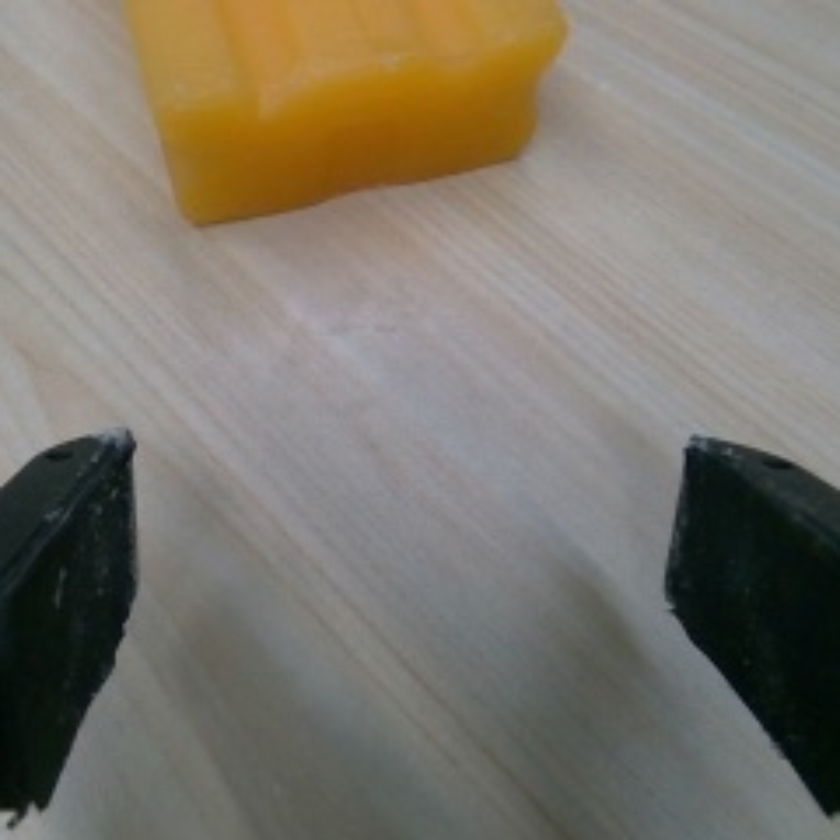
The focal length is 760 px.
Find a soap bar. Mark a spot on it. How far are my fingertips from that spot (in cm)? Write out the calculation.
Where the fingertips would meet: pixel (388, 463), depth ≈ 11.2 cm
Soap bar: pixel (320, 96), depth ≈ 12.5 cm
Ahead = object depth - fingertip depth = 12.5 - 11.2 = 1.3 cm
Right of the fingertips ≈ -1.0 cm
Down from the fingertips ≈ -6.0 cm
Straight-line distance = sqrt(ahead^2 + right^2 + down^2) = sqrt(1.3^2 + (-1.0)^2 + (-6.0)^2) = 6.2 cm
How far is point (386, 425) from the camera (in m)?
0.13
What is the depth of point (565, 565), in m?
0.12
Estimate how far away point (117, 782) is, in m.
0.11
